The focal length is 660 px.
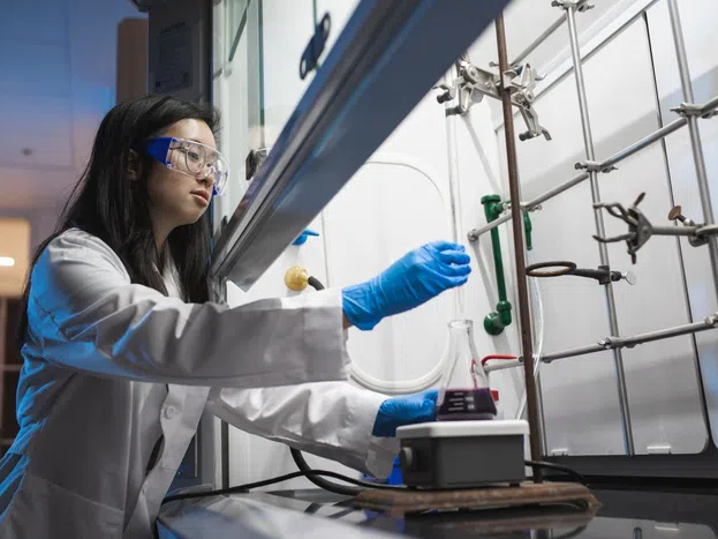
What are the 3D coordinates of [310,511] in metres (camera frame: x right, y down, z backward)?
(-0.07, 0.34, -0.94)

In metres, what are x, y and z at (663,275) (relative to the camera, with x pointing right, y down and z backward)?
(0.71, 0.01, -1.52)

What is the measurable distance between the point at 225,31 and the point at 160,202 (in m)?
0.58

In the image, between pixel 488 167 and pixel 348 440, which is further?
pixel 488 167

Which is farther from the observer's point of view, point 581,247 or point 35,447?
point 581,247

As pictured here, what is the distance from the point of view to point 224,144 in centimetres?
161

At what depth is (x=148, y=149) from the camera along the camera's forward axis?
4.35ft

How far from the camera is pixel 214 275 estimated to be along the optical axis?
1625mm

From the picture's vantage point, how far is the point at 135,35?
2.68 meters

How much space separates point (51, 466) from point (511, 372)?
49.5 inches

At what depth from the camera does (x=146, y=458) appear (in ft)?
4.32

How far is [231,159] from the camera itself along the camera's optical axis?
1503 mm

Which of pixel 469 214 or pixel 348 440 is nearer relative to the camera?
pixel 348 440

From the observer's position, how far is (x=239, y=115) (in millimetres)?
1448

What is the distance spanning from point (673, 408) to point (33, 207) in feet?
15.5

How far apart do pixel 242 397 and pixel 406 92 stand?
39.0 inches

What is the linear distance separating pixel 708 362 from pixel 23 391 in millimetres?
1374

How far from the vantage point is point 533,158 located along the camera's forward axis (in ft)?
6.68

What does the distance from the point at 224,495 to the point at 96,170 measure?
2.30ft

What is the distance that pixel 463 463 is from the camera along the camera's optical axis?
34.5 inches

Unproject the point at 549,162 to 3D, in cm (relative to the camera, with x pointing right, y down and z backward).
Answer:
(56, -32, -196)

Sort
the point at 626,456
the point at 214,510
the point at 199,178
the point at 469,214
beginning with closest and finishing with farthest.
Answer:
the point at 214,510
the point at 199,178
the point at 626,456
the point at 469,214

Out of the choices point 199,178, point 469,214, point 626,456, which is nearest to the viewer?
point 199,178
